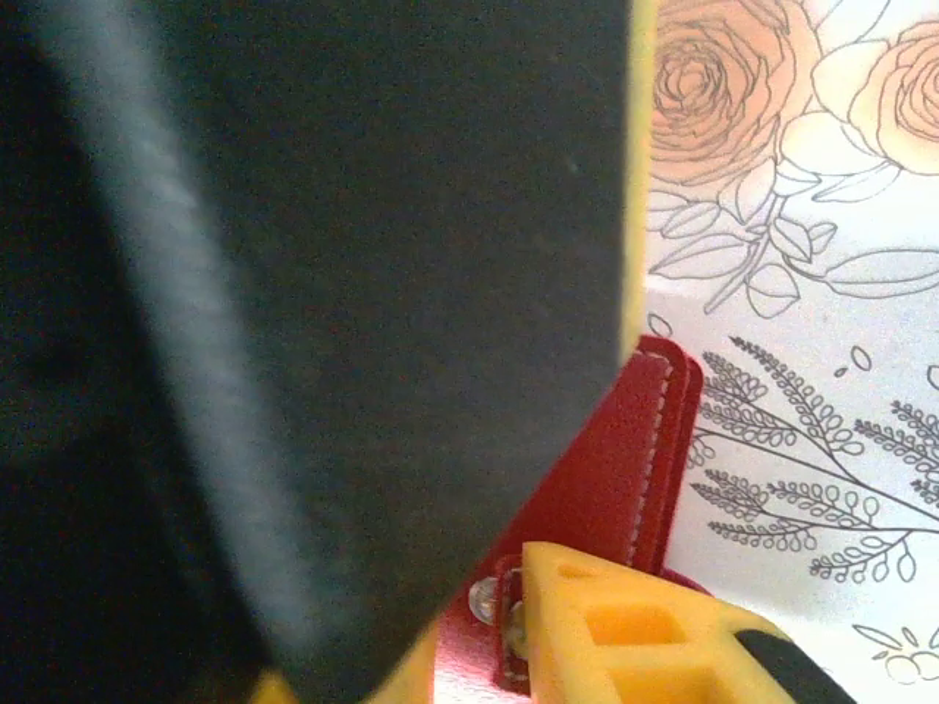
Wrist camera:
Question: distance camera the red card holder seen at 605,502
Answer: 92 mm.

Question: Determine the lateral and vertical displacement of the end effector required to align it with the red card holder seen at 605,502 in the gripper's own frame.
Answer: Right by 20 mm, up by 11 mm.

